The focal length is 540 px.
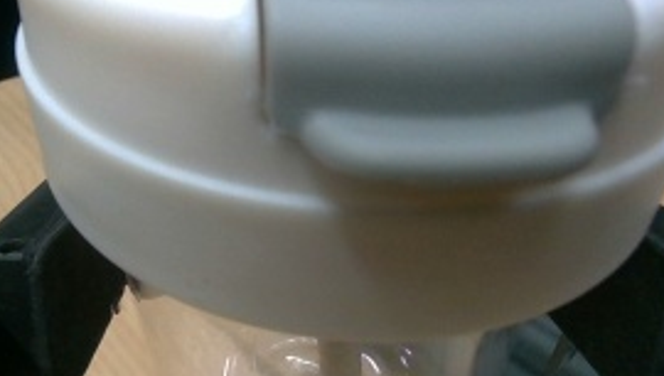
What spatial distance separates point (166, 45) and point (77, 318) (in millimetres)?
52

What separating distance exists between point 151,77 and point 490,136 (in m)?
0.03

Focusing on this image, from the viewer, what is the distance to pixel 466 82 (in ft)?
0.13

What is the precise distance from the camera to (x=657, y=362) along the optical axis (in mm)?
75

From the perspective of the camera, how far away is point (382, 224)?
4.6cm

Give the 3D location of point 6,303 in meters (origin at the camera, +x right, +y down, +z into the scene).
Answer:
(-0.041, 0.015, 0.064)

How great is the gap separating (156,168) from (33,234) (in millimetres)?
32

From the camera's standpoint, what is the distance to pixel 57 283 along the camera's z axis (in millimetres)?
68

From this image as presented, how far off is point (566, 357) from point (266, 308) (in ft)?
0.65

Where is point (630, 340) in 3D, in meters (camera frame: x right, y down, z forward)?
(0.040, 0.021, 0.079)

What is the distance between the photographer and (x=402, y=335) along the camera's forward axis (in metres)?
0.05

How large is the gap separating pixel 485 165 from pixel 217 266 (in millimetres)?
25

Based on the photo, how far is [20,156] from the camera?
1.148 feet

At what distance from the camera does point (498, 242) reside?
0.05 meters

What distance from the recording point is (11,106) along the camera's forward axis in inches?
15.92

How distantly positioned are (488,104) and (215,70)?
0.02 metres

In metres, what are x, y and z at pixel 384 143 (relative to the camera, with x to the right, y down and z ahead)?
(0.004, -0.003, 0.040)

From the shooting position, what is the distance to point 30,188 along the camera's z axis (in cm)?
32.4
